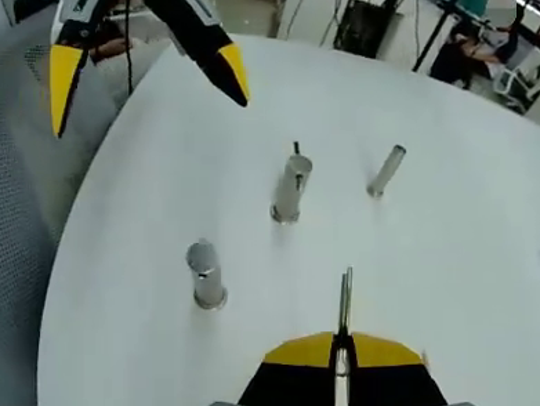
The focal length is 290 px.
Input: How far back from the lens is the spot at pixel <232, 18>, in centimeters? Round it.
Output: approximately 238 centimeters
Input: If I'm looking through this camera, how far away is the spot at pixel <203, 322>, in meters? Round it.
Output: approximately 0.20 meters
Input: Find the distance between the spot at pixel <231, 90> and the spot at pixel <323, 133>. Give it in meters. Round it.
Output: approximately 0.17 meters
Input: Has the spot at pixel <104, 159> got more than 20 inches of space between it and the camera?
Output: no
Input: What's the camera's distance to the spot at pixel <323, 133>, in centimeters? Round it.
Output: approximately 34 centimeters
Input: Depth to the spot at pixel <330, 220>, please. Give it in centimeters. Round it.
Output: approximately 27 centimeters
